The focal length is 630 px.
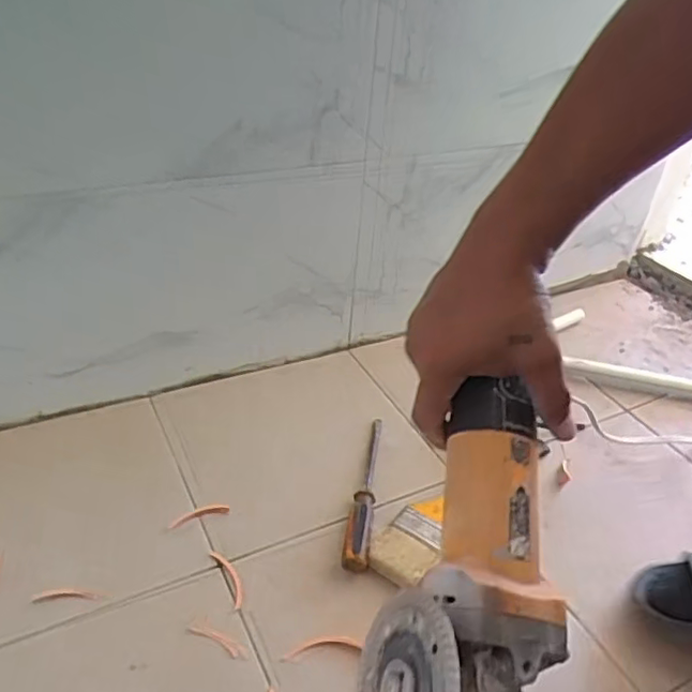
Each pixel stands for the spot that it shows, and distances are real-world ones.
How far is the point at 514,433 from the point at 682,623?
0.359 meters

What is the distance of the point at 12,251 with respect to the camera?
2.166 feet

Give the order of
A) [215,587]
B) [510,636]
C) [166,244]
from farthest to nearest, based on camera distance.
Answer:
[166,244] > [215,587] > [510,636]

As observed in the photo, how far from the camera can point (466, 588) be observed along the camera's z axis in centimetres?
33.4

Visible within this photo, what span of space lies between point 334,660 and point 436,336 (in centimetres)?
34.5

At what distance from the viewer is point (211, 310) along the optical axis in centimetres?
82.0

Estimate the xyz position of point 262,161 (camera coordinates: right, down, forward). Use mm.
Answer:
(-95, -211, 726)

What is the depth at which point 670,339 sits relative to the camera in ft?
3.397

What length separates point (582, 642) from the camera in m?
0.598

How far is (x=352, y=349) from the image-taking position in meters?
0.951

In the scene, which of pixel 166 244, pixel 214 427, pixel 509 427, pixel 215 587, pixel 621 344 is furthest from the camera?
pixel 621 344

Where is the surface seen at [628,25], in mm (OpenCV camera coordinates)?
(164, -186, 369)

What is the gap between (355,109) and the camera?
29.97 inches

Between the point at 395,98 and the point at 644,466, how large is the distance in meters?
0.553

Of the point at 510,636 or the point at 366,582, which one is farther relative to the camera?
the point at 366,582

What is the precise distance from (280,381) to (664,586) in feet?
1.707

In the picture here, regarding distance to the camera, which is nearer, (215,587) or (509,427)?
(509,427)

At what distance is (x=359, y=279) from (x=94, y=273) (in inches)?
13.89

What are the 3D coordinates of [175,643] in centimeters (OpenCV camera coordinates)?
(-15.5, 26.9, 57.5)

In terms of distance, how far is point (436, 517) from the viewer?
701 mm

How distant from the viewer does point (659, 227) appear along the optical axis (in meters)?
1.294

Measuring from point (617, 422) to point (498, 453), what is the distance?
56.6 cm

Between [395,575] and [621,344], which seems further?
[621,344]
